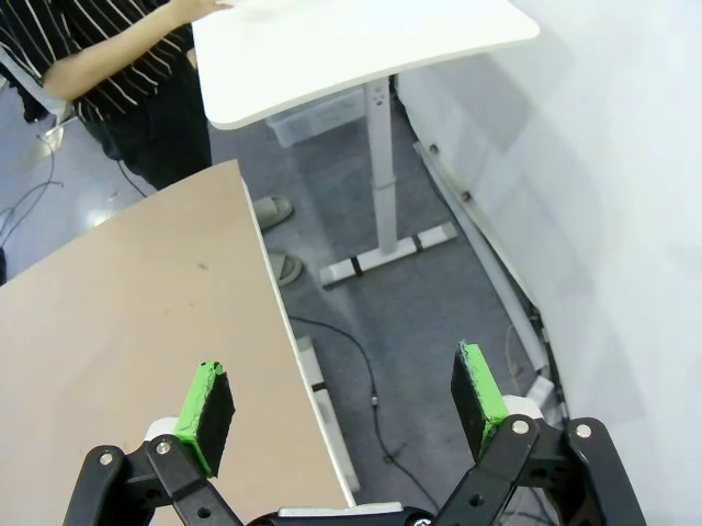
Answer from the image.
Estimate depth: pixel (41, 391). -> It's about 16.0 inches away.
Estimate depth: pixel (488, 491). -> It's about 2.7 inches away.
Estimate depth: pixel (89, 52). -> It's about 20.4 inches away.
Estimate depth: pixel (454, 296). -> It's about 57.8 inches away.
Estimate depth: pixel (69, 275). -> It's about 19.1 inches away.
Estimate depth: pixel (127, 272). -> It's about 18.5 inches away.
